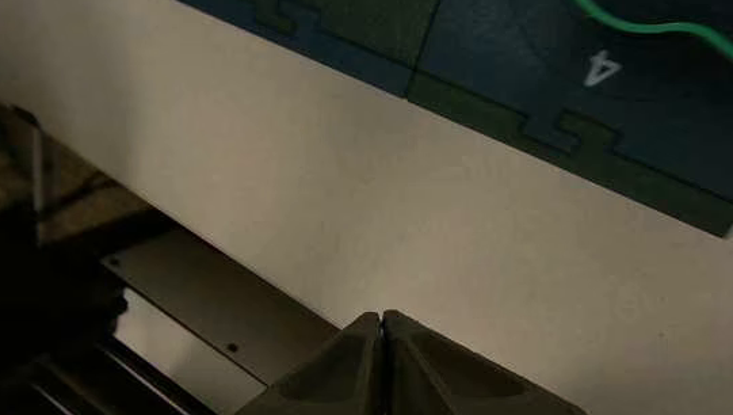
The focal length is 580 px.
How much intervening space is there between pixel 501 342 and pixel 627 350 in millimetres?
57

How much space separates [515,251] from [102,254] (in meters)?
0.417

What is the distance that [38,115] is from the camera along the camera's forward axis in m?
0.395

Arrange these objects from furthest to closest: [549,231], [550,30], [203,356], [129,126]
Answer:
1. [203,356]
2. [129,126]
3. [549,231]
4. [550,30]

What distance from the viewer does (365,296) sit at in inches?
12.40

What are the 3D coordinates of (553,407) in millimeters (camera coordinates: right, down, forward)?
(27, 29, 84)

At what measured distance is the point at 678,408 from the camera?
0.258 metres

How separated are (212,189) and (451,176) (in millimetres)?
148

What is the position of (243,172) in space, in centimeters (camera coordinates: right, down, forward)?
(-7.1, -2.0, 32.9)

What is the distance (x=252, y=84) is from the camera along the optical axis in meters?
0.311

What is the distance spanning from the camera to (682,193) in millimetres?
157

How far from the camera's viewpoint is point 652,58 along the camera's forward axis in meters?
0.152

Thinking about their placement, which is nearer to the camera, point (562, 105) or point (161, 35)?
point (562, 105)

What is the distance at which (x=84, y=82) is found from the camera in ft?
1.198

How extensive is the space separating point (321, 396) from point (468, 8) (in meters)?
0.123

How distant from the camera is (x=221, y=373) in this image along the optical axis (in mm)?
488

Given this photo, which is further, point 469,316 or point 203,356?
point 203,356

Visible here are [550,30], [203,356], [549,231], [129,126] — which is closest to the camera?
[550,30]

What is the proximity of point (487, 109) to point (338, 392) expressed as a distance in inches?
4.30

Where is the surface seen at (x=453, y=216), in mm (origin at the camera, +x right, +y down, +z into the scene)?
(42, 5, 281)

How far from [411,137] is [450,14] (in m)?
0.111

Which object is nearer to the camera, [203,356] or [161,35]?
[161,35]

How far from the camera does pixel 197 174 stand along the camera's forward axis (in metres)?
0.344
